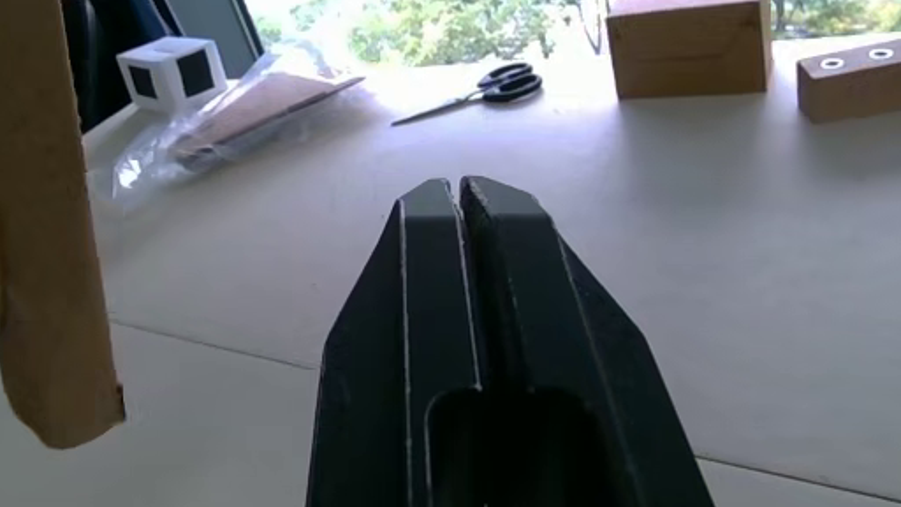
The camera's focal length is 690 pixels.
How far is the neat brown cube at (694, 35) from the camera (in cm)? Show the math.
Physical size ≈ 9.6 cm
Endpoints: (610, 40), (770, 32)
Apparent size = √((770 − 610)² + (40 − 32)²) = 160 px
Depth = focal length × physical size / apparent size = 690 × 9.6 / 160 = 41.4 cm
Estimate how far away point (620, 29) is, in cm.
45.6
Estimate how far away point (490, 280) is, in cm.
7.1
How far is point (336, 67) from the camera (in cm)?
67.3
